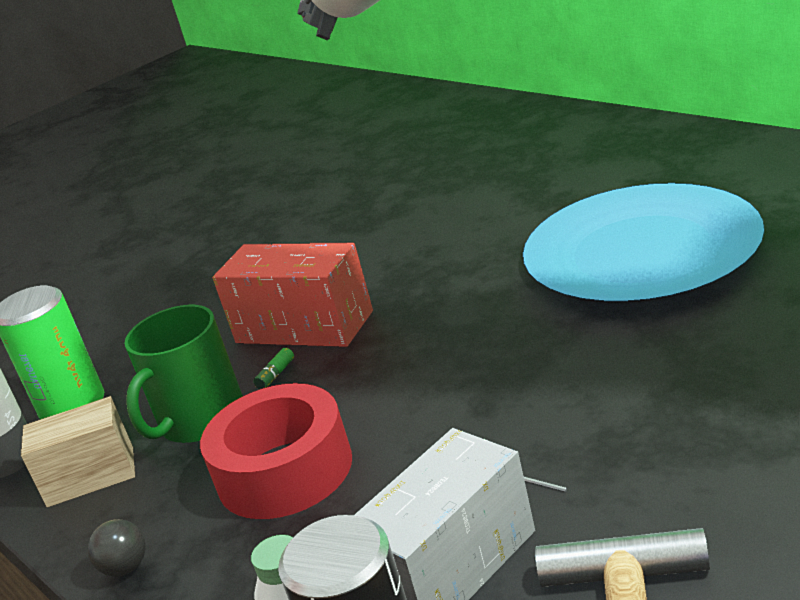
Prompt: Find the depth of the block at 78,451. Measure in centimetres.
Response: 94.3 centimeters

Prompt: dist the block at 78,451 to the plate at 643,242, in centimetres?
Response: 57.1 centimeters

Prompt: distance from the battery at 273,368 to the spot at pixel 430,228, in centimetres?
Response: 29.4 centimeters

Prompt: depth of the battery at 273,368
Measure in centimetres.
Response: 104.8 centimeters

Prompt: closer one? the spot at pixel 176,310 / the spot at pixel 342,598
Response: The spot at pixel 342,598

